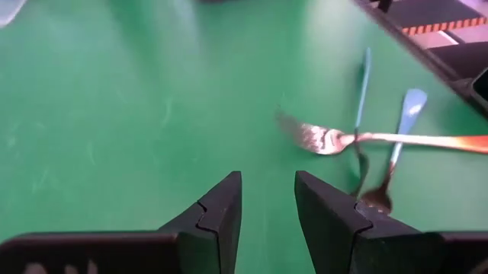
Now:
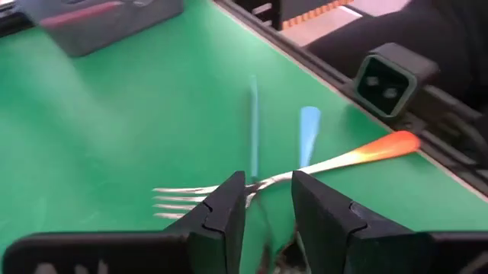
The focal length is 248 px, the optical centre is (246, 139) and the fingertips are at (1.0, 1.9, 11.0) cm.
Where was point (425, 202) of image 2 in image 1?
out of view
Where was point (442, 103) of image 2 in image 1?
out of view
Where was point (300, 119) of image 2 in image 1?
[405, 97]
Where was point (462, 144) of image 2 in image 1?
out of view
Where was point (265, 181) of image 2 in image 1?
[362, 135]
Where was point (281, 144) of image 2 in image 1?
[384, 111]
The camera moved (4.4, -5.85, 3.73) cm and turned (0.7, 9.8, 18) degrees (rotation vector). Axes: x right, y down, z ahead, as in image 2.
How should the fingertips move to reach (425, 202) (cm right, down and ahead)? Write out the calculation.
In image 1: out of view, so can't triangulate
Estimated depth: about 17.0 cm
Right of the camera: about 12.4 cm
Down from the camera: about 4.4 cm
Offset = (right, down, depth) - fingertips = (12.4, 4.4, 17.0) - (1.0, 1.9, 11.0) = (11.4, 2.5, 6.0) cm
Between the fingers? no
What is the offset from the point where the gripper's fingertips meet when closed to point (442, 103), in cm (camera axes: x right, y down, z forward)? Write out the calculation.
In image 1: out of view, so can't triangulate
Estimated depth: about 17.9 cm
Right of the camera: about 14.4 cm
Down from the camera: about -2.6 cm
Offset = (right, down, depth) - fingertips = (14.4, -2.6, 17.9) - (1.0, 1.9, 11.0) = (13.4, -4.5, 6.9) cm
Between the fingers? no
